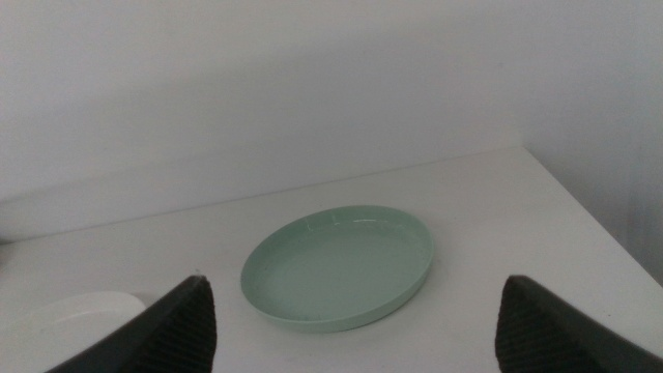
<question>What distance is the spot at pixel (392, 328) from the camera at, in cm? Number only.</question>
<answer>36.7</answer>
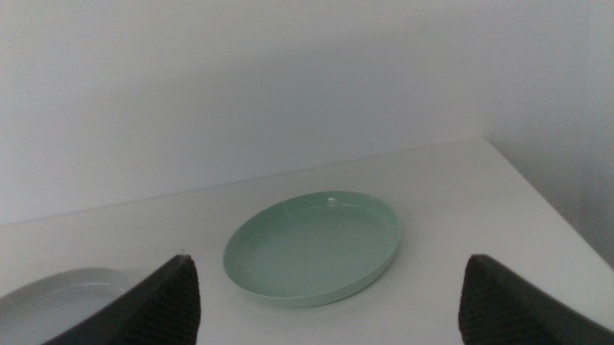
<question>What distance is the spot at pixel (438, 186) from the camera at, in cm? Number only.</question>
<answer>52.6</answer>
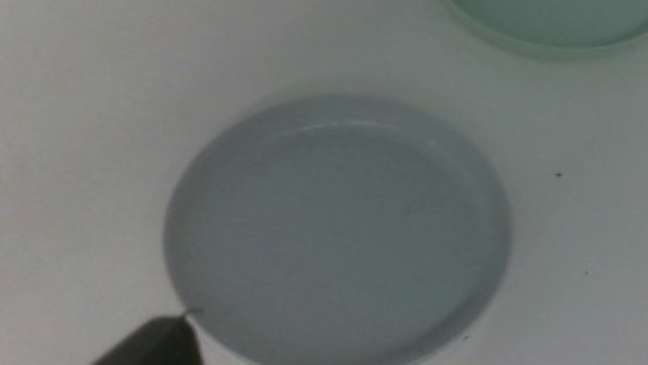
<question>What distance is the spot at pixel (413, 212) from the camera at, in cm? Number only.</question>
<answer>56.6</answer>
